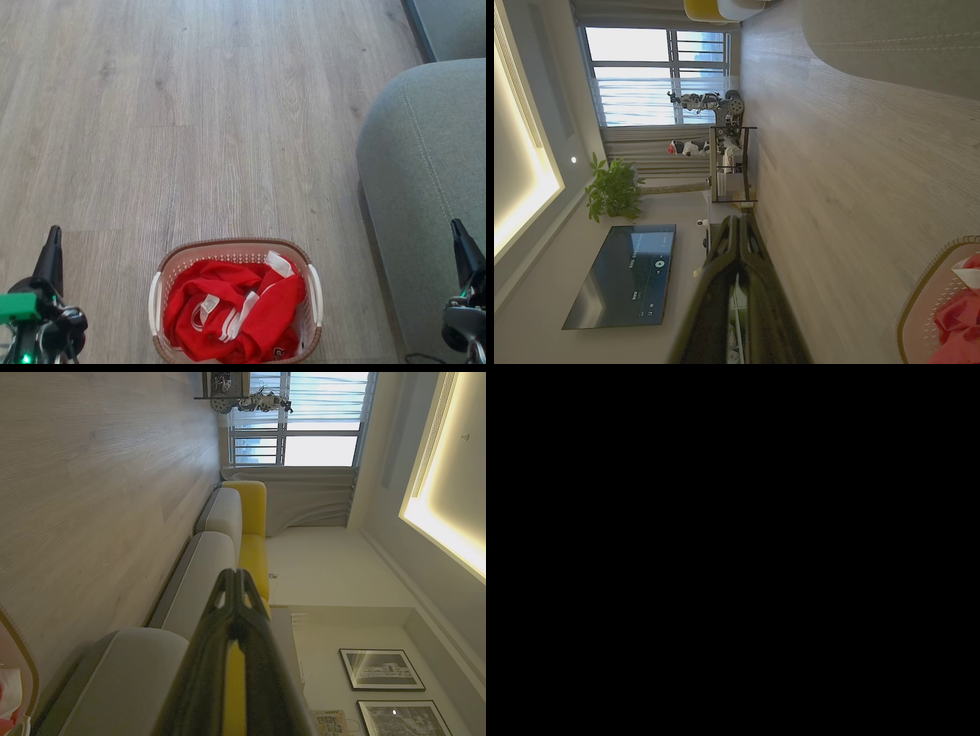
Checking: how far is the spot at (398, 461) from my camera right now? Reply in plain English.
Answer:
From where the picture was taken, the spot at (398, 461) is about 3.28 m away.
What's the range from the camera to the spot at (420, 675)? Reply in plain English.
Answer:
The z-distance from the camera to the spot at (420, 675) is 2.21 m.
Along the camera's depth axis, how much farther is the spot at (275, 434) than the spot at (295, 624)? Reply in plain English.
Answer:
Relative to the spot at (295, 624), the spot at (275, 434) is further back by 0.98 m.
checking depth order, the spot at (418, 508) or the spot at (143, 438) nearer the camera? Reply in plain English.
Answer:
In this photo, of the spot at (418, 508) and the spot at (143, 438), the one closer to the camera is the spot at (143, 438).
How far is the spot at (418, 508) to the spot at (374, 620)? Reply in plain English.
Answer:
Taking depth into account, the spot at (418, 508) and the spot at (374, 620) are 1.60 m apart.
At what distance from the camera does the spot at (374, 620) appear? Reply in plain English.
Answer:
The distance between the camera and the spot at (374, 620) comes out to 2.67 m.
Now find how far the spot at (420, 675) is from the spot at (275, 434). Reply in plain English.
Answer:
Going straight from the spot at (275, 434) to the spot at (420, 675) covers 3.41 m.
